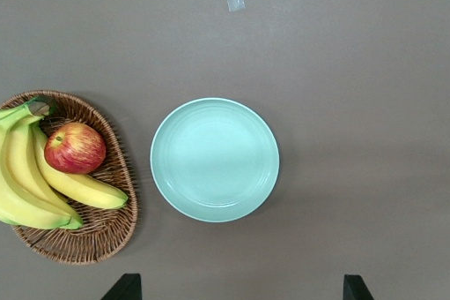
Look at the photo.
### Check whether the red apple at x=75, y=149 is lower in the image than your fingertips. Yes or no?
no

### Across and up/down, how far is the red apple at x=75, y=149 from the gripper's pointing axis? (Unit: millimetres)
250 millimetres left, then 40 millimetres up

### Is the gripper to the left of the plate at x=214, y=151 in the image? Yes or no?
no

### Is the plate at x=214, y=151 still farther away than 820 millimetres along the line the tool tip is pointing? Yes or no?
no

